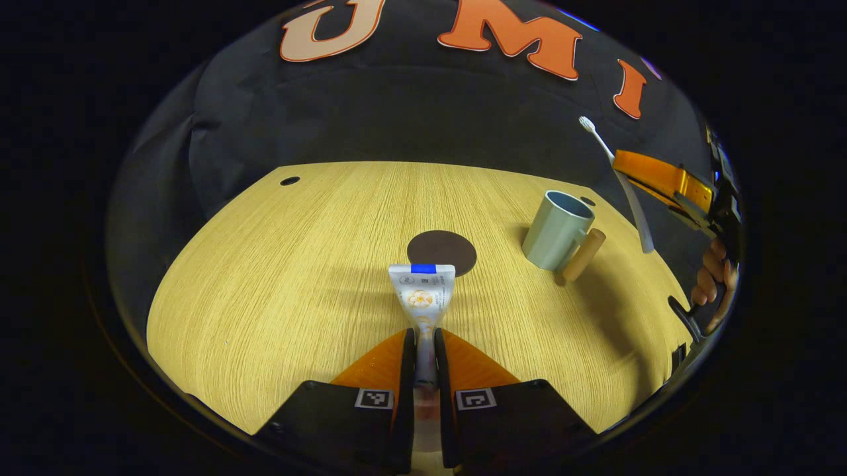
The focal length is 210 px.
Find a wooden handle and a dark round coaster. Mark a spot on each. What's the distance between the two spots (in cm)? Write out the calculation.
Wooden handle: at (595, 238), depth ≈ 17.1 cm
Dark round coaster: at (439, 246), depth ≈ 29.2 cm
Gap in the image plane ≈ 16.6 cm
Depth gap = 29.2 - 17.1 = 12.1 cm
Straight-line distance = √(gap in the image plane² + depth gap²) = √(16.6² + 12.1²) = 20.5 cm
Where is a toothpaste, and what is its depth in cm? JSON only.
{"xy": [421, 281], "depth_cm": 14.1}
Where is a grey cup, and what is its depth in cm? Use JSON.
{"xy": [563, 220], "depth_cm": 21.0}
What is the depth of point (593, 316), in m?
0.194
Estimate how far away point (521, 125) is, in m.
0.493
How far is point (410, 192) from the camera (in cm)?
43.6
